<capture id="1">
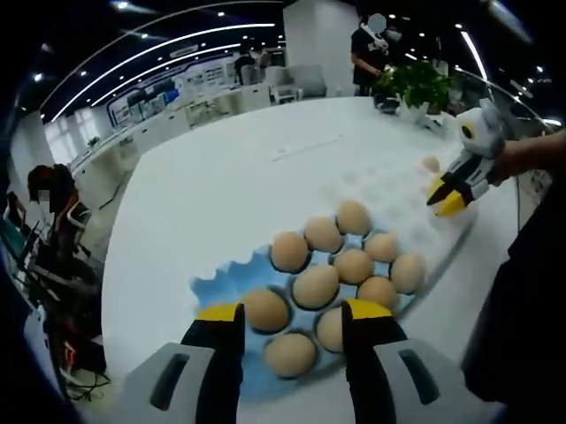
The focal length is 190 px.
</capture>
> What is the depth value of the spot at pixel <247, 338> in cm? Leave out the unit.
14.3
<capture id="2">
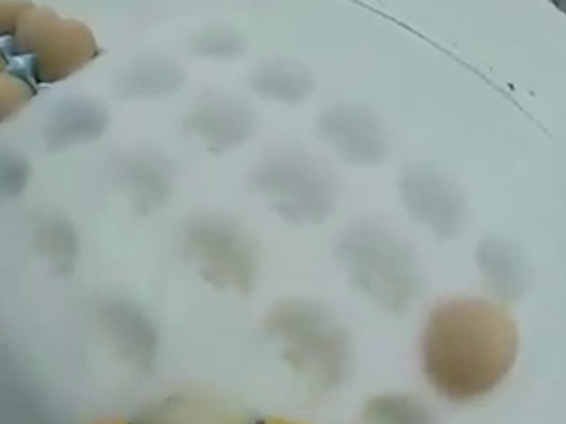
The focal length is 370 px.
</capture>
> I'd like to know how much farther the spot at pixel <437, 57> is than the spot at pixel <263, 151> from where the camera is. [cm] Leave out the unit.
12.3
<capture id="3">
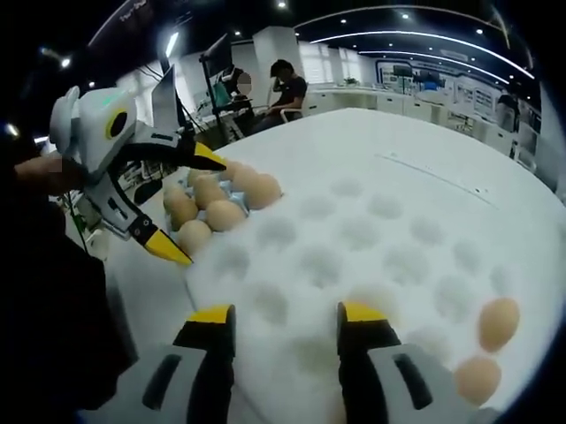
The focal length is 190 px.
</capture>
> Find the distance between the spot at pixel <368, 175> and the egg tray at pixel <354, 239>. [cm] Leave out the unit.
18.1
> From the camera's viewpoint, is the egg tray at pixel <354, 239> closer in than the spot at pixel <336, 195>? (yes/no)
yes
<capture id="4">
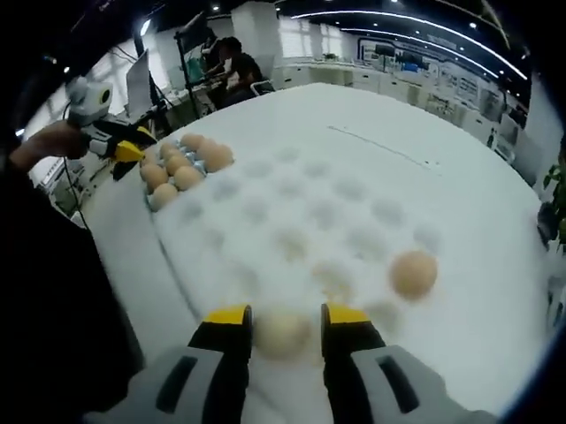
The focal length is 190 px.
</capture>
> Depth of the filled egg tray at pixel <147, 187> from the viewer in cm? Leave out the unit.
23.1
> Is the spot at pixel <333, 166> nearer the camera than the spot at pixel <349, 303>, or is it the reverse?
spot at pixel <349, 303>
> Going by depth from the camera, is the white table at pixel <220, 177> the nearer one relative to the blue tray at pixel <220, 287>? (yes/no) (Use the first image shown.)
no
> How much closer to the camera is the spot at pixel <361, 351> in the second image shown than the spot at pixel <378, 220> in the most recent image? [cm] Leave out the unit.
3.5
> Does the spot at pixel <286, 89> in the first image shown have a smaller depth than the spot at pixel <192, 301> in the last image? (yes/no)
no
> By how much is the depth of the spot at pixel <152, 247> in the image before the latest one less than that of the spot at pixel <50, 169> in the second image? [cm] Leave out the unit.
2.4
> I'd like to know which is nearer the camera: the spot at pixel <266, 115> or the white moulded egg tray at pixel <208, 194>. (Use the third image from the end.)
white moulded egg tray at pixel <208, 194>
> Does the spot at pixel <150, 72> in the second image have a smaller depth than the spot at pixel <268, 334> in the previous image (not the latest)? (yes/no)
no
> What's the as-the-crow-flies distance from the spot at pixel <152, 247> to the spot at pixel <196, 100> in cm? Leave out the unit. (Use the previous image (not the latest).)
436.3
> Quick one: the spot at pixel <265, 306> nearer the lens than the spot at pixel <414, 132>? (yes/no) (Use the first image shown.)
yes
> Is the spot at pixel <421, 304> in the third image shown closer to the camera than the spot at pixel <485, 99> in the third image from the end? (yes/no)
yes
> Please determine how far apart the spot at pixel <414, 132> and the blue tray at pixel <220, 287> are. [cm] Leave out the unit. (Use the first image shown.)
81.6
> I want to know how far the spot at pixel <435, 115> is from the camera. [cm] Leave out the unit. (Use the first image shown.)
79.2
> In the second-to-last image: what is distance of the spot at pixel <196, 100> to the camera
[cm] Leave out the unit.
311.3
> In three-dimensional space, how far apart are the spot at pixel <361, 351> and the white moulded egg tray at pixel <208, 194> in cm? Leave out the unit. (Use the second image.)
9.3
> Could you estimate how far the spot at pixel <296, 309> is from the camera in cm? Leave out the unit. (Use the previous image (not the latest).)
11.6
